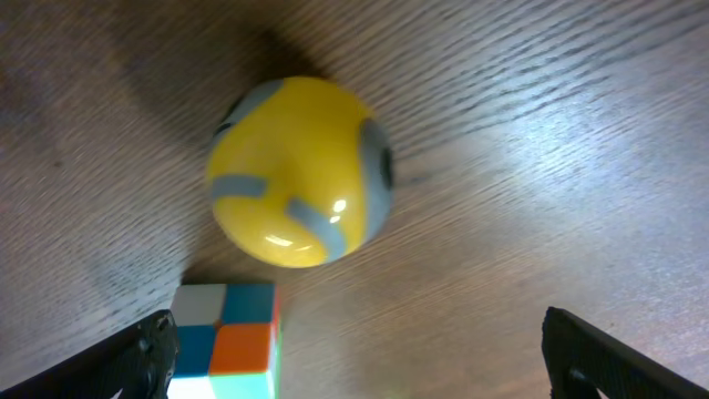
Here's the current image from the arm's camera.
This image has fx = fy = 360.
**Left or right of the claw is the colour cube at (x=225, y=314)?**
left

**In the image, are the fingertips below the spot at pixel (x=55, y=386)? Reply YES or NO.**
NO

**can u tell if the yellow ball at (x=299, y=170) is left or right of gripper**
left

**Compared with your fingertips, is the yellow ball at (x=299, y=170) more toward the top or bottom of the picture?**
top

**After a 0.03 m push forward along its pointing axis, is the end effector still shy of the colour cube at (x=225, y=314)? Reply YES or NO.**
YES

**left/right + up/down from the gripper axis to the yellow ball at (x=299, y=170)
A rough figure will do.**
left 0.01 m, up 0.04 m

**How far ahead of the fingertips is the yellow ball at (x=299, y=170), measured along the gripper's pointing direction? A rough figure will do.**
around 0.01 m

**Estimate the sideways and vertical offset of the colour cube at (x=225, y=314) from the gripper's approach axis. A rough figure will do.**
left 0.06 m, down 0.05 m

